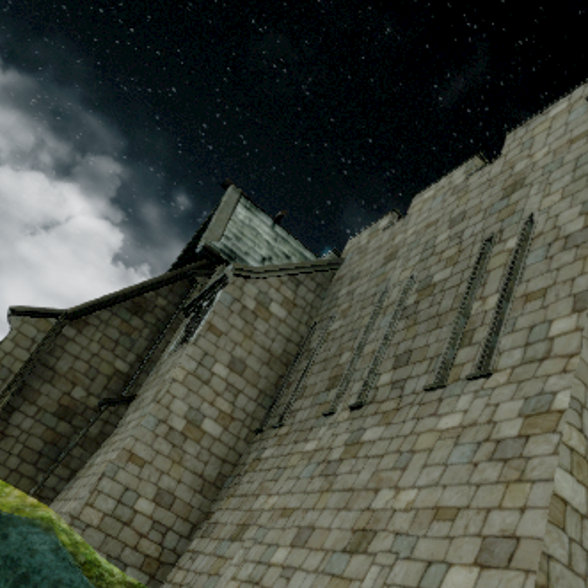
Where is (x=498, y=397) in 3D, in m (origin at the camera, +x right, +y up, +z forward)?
(2.85, -1.45, 7.62)

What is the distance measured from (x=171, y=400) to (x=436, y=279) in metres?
6.94

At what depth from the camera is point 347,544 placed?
749 centimetres

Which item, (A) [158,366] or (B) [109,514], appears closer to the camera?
(B) [109,514]

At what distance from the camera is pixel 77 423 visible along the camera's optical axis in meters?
16.5

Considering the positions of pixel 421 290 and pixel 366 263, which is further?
pixel 366 263

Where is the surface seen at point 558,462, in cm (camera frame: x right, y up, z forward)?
(287, -183, 579)

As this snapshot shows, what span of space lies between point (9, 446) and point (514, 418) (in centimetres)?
1373

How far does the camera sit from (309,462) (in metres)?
10.6

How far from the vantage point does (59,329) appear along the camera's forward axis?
55.2 ft

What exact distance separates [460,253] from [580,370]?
16.7 feet

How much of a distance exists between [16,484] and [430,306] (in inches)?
471

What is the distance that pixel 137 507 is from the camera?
1233 cm

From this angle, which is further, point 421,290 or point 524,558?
point 421,290

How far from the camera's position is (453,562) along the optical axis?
5724mm

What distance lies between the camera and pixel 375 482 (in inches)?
324

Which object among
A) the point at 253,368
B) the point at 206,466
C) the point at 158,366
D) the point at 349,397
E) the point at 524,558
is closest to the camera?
the point at 524,558

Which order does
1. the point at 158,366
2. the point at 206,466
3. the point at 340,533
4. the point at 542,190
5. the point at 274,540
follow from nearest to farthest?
the point at 340,533 < the point at 274,540 < the point at 542,190 < the point at 206,466 < the point at 158,366

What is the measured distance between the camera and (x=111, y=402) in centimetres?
1650

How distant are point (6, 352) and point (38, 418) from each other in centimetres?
198

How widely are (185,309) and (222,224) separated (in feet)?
16.2

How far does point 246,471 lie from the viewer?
508 inches

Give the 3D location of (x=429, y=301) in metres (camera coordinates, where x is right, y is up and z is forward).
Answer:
(2.75, -0.19, 11.44)
